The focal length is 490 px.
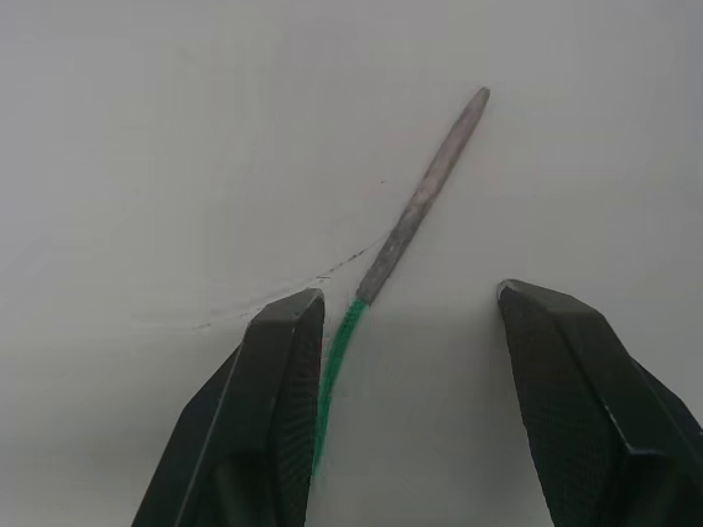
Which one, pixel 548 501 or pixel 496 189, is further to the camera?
pixel 496 189

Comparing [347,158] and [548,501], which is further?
[347,158]

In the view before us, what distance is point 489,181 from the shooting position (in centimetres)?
10.5

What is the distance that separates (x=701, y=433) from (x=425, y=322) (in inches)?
2.05

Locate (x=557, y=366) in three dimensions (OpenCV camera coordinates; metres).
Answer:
(0.031, 0.015, 0.071)

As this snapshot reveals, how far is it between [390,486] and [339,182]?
63mm

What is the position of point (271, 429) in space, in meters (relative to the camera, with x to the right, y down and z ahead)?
(-0.010, 0.021, 0.061)

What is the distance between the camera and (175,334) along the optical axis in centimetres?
10.5

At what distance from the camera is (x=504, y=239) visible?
103 millimetres

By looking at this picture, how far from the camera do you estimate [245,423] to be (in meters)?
0.06

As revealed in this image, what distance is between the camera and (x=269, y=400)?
0.208ft

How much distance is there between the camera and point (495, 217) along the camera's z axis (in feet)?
0.34

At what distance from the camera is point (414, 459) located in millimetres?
96

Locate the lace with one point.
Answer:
(400, 234)

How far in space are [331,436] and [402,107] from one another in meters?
0.07

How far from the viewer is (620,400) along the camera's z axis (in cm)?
6.1

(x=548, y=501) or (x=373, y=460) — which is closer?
(x=548, y=501)

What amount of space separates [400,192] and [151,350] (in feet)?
0.21
